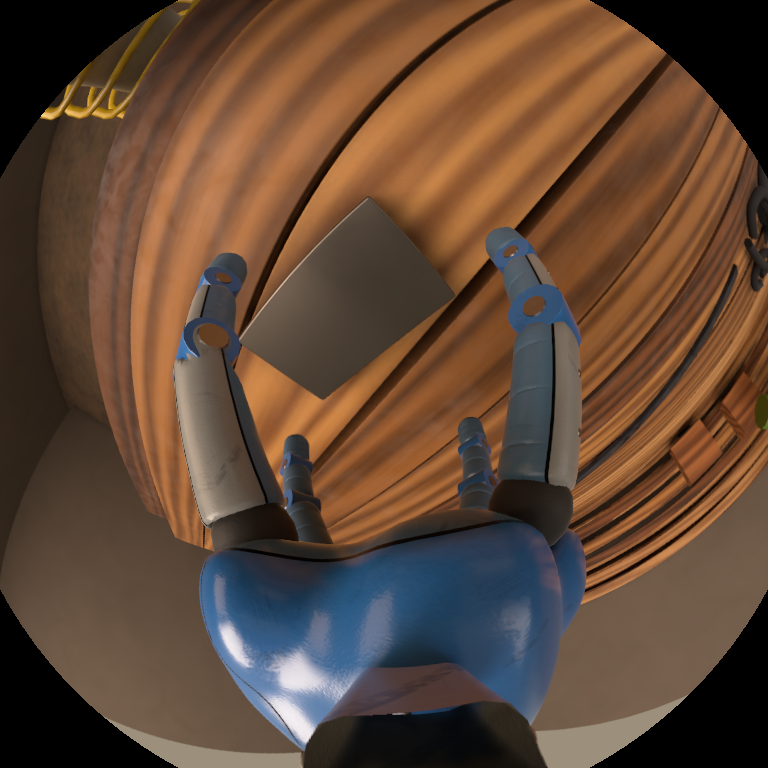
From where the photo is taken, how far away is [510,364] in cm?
25.3

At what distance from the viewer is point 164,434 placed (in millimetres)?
286

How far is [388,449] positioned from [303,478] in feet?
0.654

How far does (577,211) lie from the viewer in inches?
5.80

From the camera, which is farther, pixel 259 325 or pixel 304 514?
pixel 259 325

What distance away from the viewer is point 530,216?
17.0 centimetres

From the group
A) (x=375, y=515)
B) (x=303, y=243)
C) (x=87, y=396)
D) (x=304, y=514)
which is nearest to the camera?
(x=304, y=514)

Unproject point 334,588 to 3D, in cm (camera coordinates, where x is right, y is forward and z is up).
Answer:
(-0.7, 2.9, -2.9)

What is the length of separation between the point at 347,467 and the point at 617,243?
1.405 feet

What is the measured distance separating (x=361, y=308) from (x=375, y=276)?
0.080 ft

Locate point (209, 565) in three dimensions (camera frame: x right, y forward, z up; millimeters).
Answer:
(-30, 30, -31)

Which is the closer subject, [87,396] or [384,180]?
[384,180]

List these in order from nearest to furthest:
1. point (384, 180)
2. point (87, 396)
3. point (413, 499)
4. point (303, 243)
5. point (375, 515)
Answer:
point (384, 180) < point (303, 243) < point (413, 499) < point (375, 515) < point (87, 396)

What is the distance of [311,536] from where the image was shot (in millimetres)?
96

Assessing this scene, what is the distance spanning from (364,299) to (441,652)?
174 millimetres

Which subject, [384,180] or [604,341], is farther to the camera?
[604,341]

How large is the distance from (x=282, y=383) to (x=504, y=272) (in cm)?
22.8

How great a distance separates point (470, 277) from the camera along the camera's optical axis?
0.196 m

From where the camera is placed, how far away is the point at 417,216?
0.162 meters

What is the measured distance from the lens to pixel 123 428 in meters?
0.373

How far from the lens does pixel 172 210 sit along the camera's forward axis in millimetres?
124

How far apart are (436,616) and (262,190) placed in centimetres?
21.5

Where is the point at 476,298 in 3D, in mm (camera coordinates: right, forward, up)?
(78, 203, 72)
